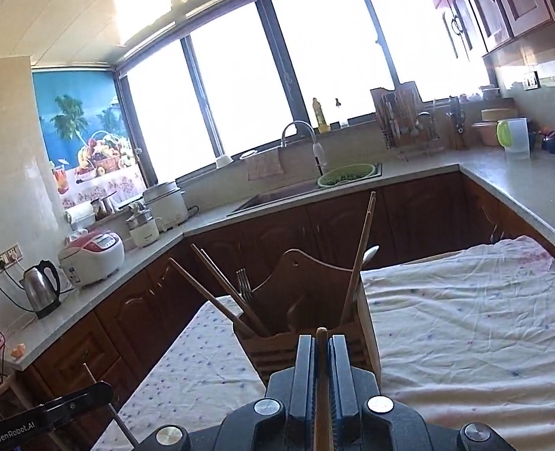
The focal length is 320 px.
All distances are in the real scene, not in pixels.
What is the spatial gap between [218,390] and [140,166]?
236.1 centimetres

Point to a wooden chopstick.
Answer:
(323, 450)

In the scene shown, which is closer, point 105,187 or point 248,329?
point 248,329

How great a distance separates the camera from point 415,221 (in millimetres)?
1286

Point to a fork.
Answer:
[243, 287]

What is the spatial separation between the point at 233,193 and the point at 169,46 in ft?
4.39

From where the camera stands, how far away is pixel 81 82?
189.1 cm

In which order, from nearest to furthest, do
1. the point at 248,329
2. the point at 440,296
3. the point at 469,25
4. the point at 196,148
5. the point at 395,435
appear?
1. the point at 395,435
2. the point at 248,329
3. the point at 440,296
4. the point at 469,25
5. the point at 196,148

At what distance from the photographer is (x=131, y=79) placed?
2298 millimetres

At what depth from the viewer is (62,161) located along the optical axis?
1696 mm

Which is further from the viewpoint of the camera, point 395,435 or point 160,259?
point 160,259

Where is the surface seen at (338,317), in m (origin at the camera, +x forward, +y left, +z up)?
(0.349, -0.069, -0.105)

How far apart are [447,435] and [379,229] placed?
1.36 meters

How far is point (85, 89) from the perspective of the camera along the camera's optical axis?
193.4cm

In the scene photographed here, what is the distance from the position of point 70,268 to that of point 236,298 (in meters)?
1.27

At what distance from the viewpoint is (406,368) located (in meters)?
0.35

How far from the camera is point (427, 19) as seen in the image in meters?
1.54

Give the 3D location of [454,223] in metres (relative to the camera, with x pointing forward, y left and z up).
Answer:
(1.227, -0.761, 0.025)

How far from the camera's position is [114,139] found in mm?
2178
